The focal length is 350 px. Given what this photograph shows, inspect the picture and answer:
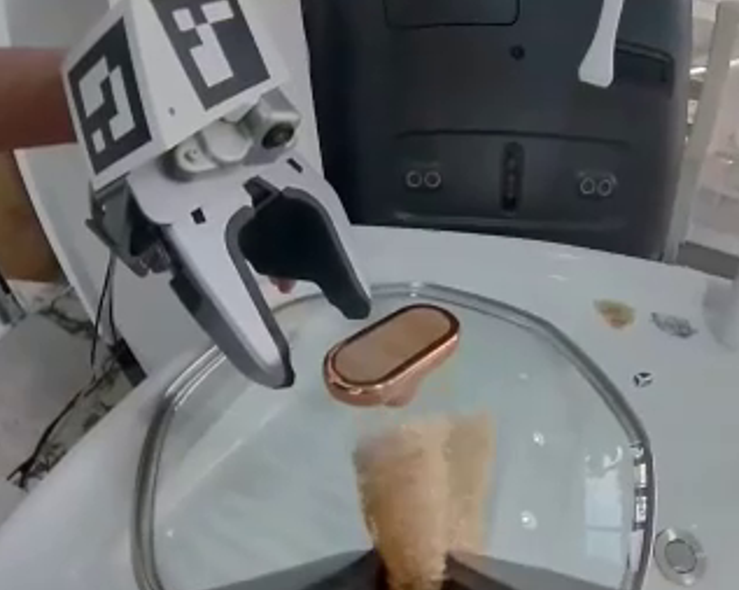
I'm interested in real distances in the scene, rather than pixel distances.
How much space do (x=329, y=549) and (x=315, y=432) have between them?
95 mm

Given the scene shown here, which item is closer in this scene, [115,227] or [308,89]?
[115,227]

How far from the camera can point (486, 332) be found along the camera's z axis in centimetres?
29.9

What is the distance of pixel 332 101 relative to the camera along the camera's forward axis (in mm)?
478

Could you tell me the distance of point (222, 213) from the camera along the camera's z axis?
17.6 cm

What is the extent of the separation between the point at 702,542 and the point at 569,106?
51.7 centimetres

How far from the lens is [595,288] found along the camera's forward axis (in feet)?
0.995

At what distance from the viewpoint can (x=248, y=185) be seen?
199 mm

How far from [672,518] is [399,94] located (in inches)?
22.43

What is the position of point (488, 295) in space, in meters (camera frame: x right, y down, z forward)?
(0.112, -0.002, 0.321)

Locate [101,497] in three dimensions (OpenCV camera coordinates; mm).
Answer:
(-162, 108, 158)

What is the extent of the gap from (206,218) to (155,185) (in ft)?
0.093

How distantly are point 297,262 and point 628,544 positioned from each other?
0.870ft

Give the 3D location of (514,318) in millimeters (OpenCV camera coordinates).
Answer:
(126, 17, 290)

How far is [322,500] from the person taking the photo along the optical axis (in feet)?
0.632

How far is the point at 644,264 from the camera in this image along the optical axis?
0.981 ft

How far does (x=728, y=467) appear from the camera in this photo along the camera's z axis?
0.209 meters

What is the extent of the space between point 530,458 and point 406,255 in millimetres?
250

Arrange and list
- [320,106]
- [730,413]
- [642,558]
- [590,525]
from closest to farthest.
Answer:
1. [642,558]
2. [590,525]
3. [730,413]
4. [320,106]

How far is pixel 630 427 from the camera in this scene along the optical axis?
176 mm

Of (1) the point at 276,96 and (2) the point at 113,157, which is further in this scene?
(1) the point at 276,96

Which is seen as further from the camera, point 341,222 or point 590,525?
point 341,222

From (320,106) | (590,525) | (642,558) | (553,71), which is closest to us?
(642,558)
